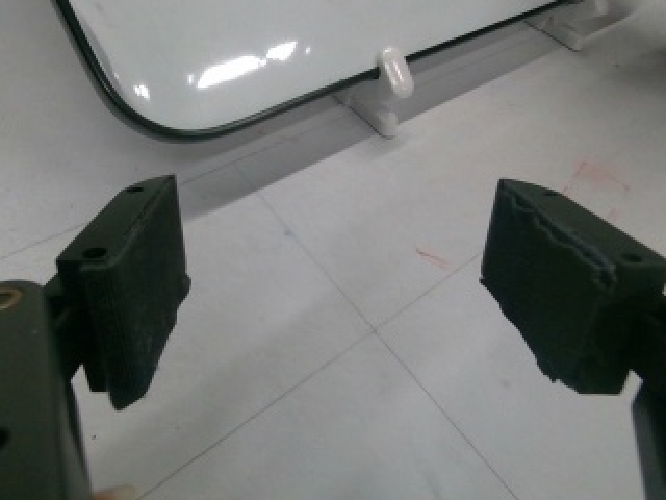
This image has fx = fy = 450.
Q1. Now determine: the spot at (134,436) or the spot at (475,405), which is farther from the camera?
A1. spot at (475,405)

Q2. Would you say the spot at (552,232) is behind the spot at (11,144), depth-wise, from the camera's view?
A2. No

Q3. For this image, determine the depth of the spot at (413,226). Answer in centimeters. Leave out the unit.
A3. 19.1

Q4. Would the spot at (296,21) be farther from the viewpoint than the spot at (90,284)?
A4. Yes

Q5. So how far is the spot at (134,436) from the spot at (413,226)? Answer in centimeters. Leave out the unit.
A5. 12.8

